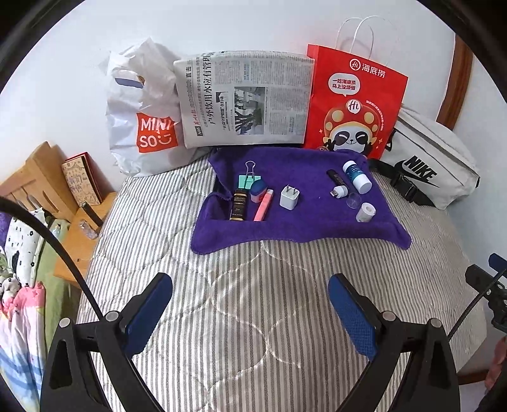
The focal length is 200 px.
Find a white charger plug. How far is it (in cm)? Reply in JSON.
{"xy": [289, 196], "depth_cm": 32.2}
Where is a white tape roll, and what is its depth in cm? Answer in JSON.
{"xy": [364, 211], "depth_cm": 30.2}
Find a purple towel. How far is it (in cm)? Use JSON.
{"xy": [311, 228], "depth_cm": 28.2}
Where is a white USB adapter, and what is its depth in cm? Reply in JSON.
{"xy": [340, 191], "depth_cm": 34.6}
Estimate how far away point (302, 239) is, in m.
0.30
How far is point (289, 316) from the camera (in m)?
0.23
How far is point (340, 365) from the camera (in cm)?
18.4
